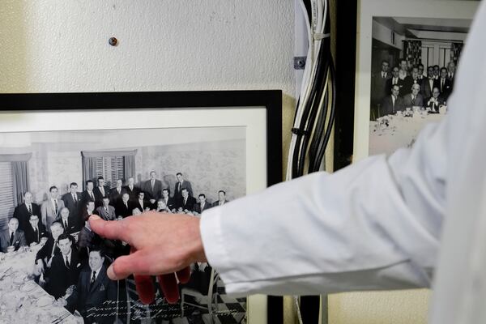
<question>Quick check: how far is the cuff of sleeve at column 214, row 239 from the white sleeve at column 337, row 228?
(A) 407 millimeters
(B) 193 millimeters</question>
<answer>(B)</answer>
<question>In the real world, how wide is the white sleeve at column 337, row 228?
(A) 181 millimeters
(B) 102 millimeters</question>
<answer>(A)</answer>
